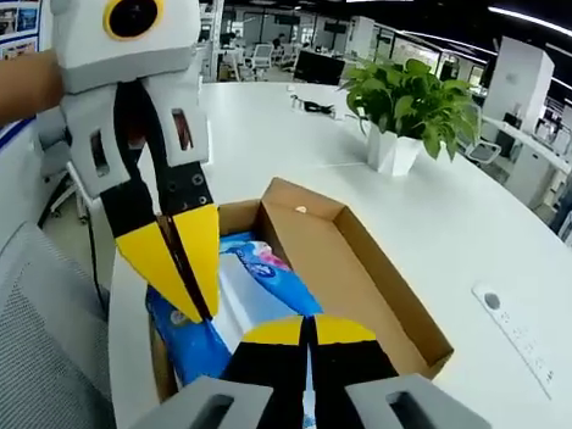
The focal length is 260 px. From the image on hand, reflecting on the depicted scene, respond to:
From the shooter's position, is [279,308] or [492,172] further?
[492,172]

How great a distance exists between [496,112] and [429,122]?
5.44 m

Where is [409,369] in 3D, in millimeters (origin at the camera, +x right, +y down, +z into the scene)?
(134, 179, 227)

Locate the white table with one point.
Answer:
[442,232]

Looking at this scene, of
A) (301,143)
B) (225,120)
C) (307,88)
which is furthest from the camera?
(307,88)

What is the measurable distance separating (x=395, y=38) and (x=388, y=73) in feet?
22.89

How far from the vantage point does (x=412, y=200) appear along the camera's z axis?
57.9cm

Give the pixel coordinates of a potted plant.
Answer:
[411,98]

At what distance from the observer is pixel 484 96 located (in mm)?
3947

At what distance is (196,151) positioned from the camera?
0.387ft

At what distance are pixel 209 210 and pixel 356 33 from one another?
7.39 meters

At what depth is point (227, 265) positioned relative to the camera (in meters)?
0.15

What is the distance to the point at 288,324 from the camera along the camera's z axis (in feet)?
0.32

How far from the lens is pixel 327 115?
3.417ft

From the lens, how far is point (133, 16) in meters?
0.07

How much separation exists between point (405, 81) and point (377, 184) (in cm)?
27.3

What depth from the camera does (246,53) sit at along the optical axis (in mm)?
5147

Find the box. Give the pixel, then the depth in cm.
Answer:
(356, 280), 33.5 cm

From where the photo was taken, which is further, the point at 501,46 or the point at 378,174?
the point at 501,46

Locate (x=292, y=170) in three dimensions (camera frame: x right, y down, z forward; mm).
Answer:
(15, -111, 633)

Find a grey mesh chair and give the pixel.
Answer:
(27,366)
